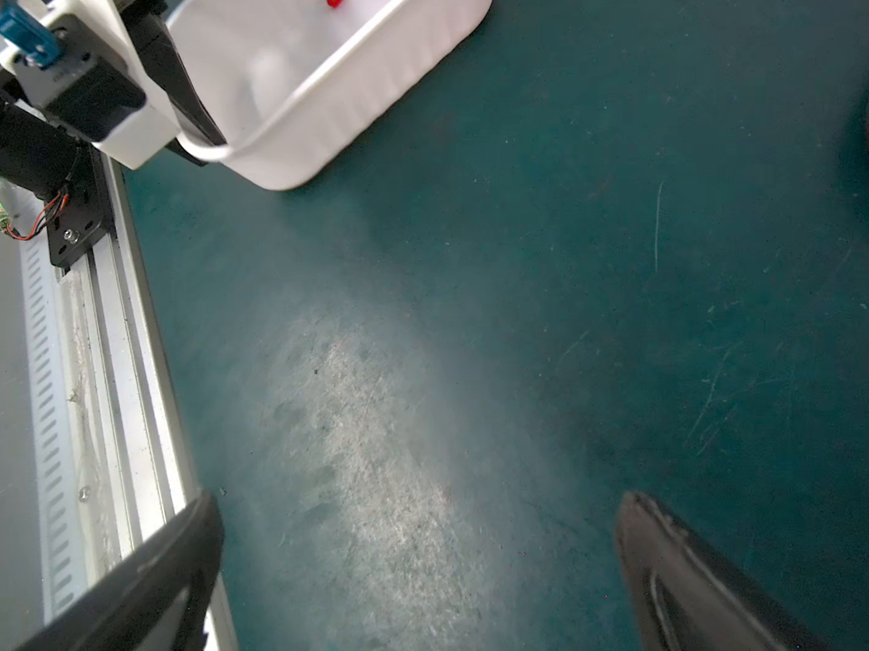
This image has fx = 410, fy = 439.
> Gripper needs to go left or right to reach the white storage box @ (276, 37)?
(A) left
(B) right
A
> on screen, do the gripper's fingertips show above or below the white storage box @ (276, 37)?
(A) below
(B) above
A
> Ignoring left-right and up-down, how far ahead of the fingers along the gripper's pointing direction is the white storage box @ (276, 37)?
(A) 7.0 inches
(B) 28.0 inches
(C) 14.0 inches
C
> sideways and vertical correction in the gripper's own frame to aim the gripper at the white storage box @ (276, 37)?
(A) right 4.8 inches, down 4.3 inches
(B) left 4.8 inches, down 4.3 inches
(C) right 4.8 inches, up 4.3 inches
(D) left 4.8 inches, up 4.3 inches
D
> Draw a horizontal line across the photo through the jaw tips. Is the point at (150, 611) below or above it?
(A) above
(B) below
B
